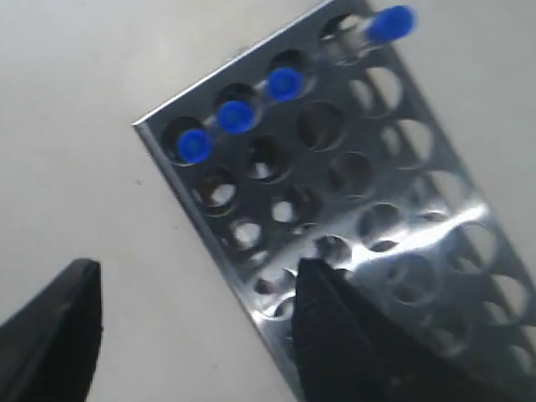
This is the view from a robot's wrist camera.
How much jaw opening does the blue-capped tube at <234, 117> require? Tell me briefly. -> It measures about 1.4 centimetres.
